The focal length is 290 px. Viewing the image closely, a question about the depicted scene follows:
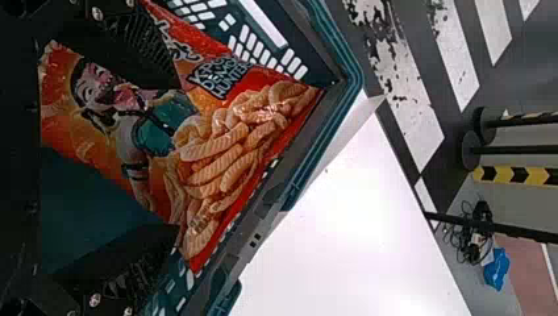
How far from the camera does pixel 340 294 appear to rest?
433 millimetres

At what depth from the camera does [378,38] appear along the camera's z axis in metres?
1.643

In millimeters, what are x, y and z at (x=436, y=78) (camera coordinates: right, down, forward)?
(1106, -552, 1996)

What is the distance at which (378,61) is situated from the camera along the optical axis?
64.77 inches

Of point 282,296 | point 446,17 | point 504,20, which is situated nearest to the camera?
point 282,296

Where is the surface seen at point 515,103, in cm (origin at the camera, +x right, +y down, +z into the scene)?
(235.6, -53.3, 282.1)

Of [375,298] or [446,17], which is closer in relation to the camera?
[375,298]

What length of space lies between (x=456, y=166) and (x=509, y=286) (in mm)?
1639

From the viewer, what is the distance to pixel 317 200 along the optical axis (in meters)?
0.408

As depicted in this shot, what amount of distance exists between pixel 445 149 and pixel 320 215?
79.98 inches

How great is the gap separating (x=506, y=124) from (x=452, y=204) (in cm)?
82.7

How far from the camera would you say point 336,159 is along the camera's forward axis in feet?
1.400

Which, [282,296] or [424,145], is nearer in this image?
[282,296]

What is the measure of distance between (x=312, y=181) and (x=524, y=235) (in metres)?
1.582

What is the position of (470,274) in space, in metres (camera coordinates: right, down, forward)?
(1.570, 0.968, 2.320)

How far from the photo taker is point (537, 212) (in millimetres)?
2115

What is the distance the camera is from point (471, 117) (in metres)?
2.305

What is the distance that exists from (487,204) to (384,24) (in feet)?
5.710

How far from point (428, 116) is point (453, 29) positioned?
30.07 inches

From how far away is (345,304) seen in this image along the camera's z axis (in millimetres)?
439

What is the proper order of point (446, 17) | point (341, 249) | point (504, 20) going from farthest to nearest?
point (504, 20)
point (446, 17)
point (341, 249)

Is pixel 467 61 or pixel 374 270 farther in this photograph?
pixel 467 61

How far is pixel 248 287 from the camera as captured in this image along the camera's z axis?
1.142 feet
